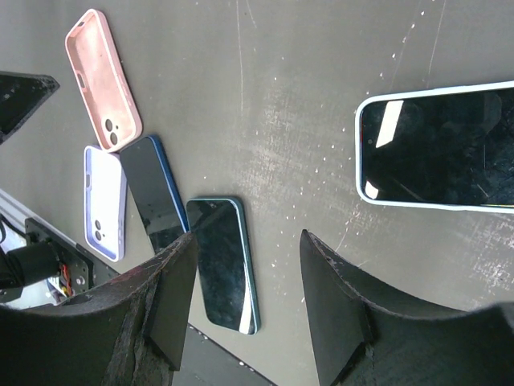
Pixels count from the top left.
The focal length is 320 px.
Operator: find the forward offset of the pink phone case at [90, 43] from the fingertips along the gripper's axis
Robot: Approximately 11.7 inches.
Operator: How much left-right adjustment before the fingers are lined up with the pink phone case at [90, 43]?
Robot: 7.6 inches left.
